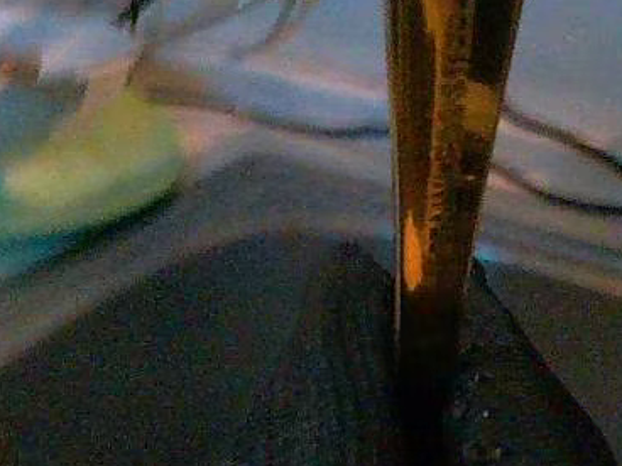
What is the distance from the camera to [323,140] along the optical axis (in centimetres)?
43.8

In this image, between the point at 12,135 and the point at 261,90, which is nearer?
the point at 12,135

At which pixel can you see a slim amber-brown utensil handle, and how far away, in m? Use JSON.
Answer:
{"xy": [457, 48], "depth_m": 0.057}

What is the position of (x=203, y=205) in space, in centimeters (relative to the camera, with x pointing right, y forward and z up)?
(-5.5, 35.3, 1.4)

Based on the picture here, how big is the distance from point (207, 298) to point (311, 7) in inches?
7.91

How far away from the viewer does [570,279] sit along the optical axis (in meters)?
0.322

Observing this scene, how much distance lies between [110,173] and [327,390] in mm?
309

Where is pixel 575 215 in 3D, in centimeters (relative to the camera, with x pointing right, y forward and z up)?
(14.7, 37.3, 1.0)

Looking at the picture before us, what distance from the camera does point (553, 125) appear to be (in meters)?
0.378

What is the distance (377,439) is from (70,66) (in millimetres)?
344

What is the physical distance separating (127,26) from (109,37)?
9.3cm

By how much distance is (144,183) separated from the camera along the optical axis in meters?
0.350

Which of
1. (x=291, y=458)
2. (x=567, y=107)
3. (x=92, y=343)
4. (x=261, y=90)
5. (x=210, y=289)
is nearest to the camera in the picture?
(x=291, y=458)

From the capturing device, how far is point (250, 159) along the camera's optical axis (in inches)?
15.99

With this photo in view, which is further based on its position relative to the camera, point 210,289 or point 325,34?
point 325,34

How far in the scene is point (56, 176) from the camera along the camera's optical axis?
33.6 cm

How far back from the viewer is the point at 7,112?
0.910 feet

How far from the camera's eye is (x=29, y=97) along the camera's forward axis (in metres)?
0.278
